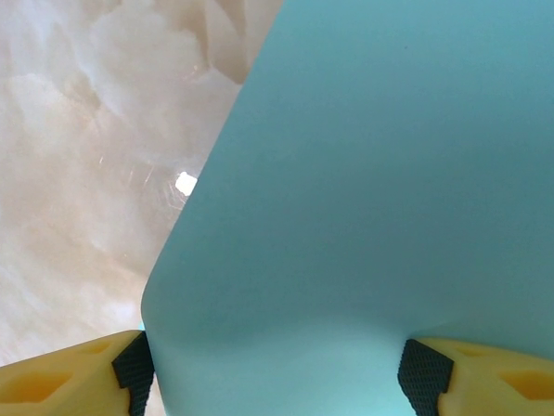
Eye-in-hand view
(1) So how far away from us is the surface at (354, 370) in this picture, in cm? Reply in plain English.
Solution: The depth of the surface at (354, 370) is 9.2cm.
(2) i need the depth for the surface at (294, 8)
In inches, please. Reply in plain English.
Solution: From where the picture was taken, the surface at (294, 8) is about 2.9in away.
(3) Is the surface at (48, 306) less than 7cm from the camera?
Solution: No
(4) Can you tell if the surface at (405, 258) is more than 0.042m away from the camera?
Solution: Yes
